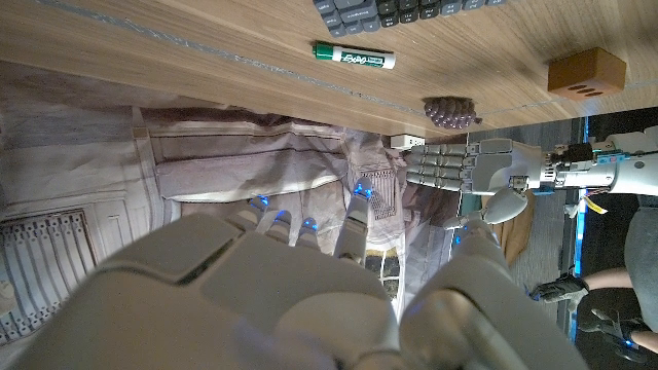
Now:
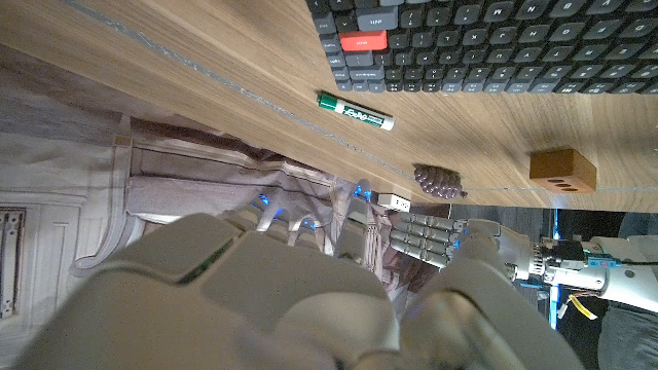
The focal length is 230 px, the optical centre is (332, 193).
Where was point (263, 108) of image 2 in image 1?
[261, 72]
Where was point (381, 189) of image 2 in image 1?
[393, 131]
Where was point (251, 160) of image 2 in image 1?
[259, 128]
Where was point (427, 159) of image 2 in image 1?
[436, 91]
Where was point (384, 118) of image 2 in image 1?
[384, 57]
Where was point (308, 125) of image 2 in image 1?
[309, 80]
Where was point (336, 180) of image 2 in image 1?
[346, 131]
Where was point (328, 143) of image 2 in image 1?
[332, 95]
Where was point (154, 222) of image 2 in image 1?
[188, 202]
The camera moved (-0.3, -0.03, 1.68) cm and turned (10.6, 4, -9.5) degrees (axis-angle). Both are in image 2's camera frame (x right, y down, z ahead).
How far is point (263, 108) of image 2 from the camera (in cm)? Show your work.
In image 1: (261, 72)
Lens distortion: small, but non-square pixels can throw off triangulation
Depth ≈ 41.0 cm
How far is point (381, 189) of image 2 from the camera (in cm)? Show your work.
In image 1: (393, 131)
Lens distortion: small
With the camera's turn undone = (393, 131) rotated by (-10.6, -4, 9.5) degrees = (380, 184)
Shift in y = 184 - 189 = -5 px, too small to triangulate
Depth ≈ 91.7 cm
